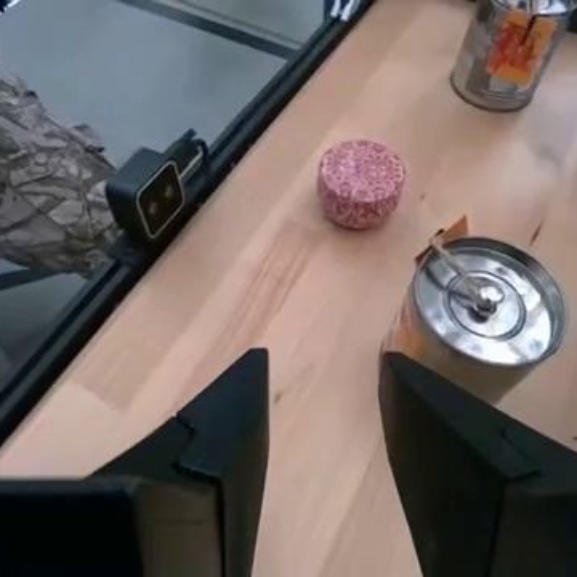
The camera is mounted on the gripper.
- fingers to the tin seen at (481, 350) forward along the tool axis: 121 mm.
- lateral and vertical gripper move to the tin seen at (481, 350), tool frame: Right 82 mm, down 56 mm.
